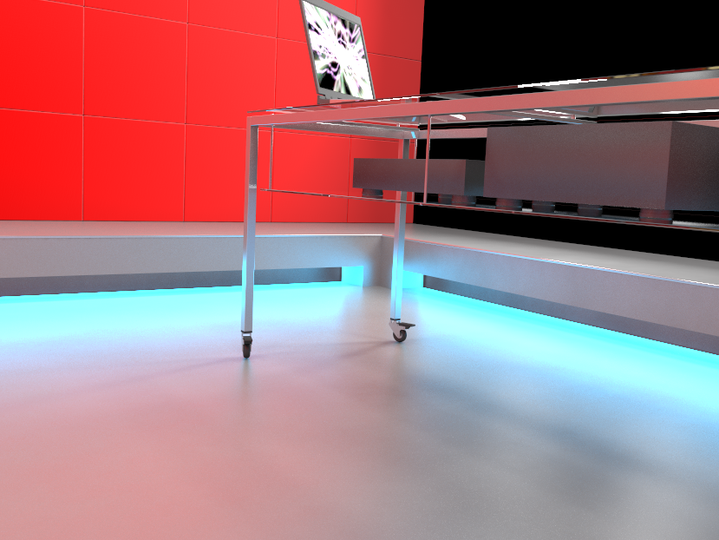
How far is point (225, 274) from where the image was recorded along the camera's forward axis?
3526 mm

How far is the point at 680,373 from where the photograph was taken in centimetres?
222

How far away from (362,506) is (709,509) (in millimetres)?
583

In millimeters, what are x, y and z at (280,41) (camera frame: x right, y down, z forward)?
(-428, -1241, 4182)

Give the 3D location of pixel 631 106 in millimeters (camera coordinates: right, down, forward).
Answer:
(524, -315, 1459)

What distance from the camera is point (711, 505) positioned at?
1289mm

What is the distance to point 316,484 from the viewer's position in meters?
1.32

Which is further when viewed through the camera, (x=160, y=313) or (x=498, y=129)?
(x=160, y=313)

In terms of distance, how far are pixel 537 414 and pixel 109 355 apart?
117 cm

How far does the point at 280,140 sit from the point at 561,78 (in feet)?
5.04

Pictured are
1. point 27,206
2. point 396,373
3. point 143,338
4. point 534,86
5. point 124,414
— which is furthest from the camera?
point 27,206

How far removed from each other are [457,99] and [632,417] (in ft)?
2.89

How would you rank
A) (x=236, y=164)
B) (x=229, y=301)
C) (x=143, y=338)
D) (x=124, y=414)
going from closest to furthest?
(x=124, y=414)
(x=143, y=338)
(x=229, y=301)
(x=236, y=164)

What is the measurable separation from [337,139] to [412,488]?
3.34 meters

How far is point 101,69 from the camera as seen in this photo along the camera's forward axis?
3.69m

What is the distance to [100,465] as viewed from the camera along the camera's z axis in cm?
137

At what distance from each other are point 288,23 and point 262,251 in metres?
1.50

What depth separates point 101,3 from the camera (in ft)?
12.0

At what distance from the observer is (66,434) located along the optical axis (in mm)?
1521

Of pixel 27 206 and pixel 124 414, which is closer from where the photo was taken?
pixel 124 414

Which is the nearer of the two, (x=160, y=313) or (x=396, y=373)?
(x=396, y=373)

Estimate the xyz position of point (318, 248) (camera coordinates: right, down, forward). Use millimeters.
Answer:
(-187, -98, 3547)

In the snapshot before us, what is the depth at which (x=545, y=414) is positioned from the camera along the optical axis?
1.77 metres
